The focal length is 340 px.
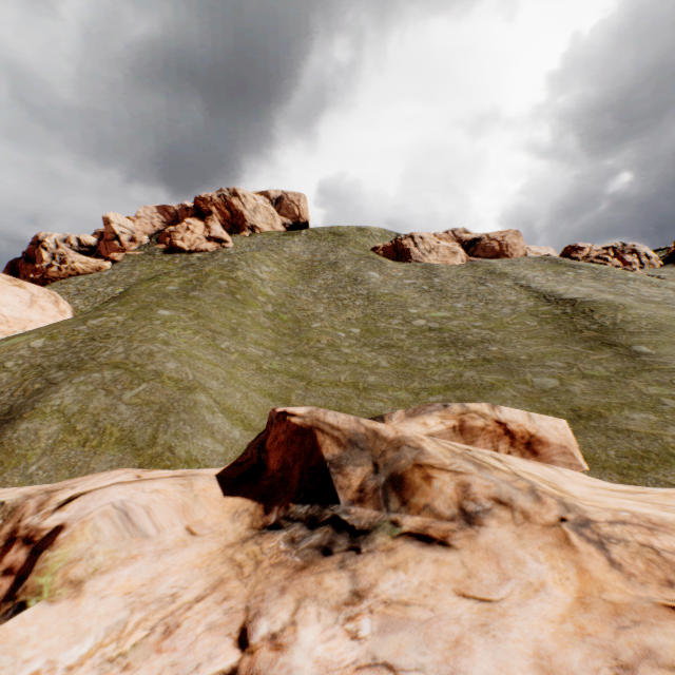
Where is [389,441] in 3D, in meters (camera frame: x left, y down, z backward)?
(-1.50, 2.98, -9.67)

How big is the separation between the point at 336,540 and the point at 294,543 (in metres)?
0.92

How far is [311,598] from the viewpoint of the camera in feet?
17.6

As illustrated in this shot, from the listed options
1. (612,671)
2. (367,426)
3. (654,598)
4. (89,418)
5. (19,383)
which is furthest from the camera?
(19,383)

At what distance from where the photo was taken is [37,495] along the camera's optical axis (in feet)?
28.7

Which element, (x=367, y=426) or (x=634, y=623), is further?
(x=367, y=426)

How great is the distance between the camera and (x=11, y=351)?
723 inches

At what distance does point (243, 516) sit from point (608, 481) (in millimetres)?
11099

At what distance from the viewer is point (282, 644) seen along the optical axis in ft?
15.0

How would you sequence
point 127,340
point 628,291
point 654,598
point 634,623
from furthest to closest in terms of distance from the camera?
point 628,291 → point 127,340 → point 654,598 → point 634,623

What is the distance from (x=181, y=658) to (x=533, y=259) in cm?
5576

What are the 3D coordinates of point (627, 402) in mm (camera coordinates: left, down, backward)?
(-12251, 2745, -14281)

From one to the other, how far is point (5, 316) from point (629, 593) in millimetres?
32377

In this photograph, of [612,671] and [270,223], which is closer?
[612,671]

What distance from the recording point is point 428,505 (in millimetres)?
7020

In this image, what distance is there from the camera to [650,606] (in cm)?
417

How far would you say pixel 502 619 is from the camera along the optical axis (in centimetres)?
432

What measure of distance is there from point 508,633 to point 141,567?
21.6 ft

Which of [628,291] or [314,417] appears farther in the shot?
[628,291]

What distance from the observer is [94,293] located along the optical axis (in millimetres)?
46281

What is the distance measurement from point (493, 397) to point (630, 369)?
6986 mm

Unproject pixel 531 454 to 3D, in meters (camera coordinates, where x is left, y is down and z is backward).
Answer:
(-6.34, 3.82, -11.05)

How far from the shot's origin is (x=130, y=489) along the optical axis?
8.16 metres
